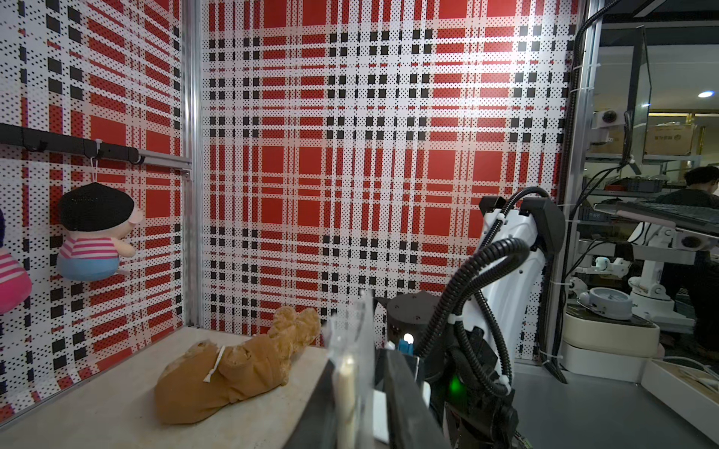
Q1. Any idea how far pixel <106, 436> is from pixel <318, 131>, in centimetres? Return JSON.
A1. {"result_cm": 70.3}

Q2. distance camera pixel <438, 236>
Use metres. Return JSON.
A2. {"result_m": 0.686}

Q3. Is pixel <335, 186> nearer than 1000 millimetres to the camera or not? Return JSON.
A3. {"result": true}

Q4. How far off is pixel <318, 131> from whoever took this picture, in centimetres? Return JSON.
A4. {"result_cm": 71.2}

